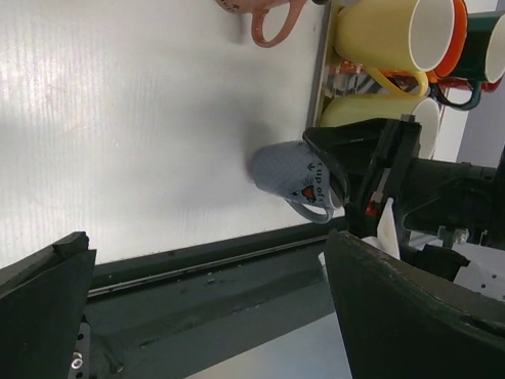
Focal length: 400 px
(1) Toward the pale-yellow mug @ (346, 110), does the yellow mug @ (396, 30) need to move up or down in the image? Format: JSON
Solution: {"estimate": "down"}
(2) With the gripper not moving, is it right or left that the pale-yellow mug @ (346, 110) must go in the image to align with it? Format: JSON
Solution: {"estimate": "left"}
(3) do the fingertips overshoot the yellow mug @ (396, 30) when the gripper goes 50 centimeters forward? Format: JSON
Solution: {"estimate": true}
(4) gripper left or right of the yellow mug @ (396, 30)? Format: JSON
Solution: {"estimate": "left"}
